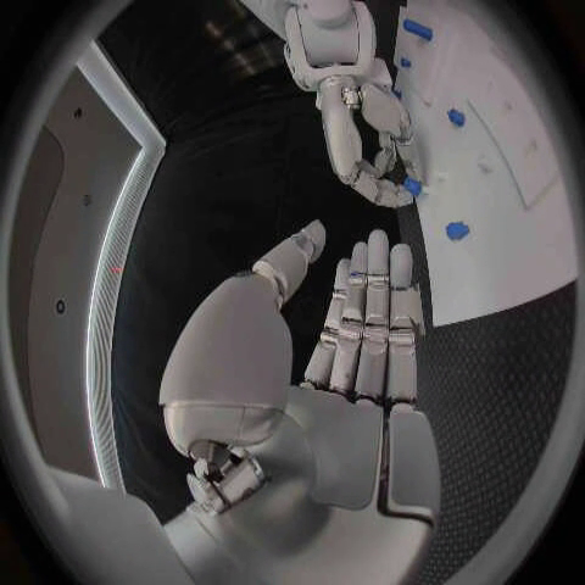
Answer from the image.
What's the depth to point [171, 177]?
A: 1.027 m
B: 1.496 m
C: 0.705 m

A: 1.027 m

Along the camera's optical axis, how much farther is point [195, 217] than point [427, 152]?
A: 0.392 m
B: 0.680 m

B: 0.680 m

How far away from the viewer does point [435, 240] sit?
A: 0.112 m
B: 0.297 m
C: 0.069 m
D: 0.183 m

D: 0.183 m

From the camera, how far is point [179, 138]?
A: 1.151 m
B: 2.050 m
C: 3.653 m
D: 0.646 m

A: 1.151 m

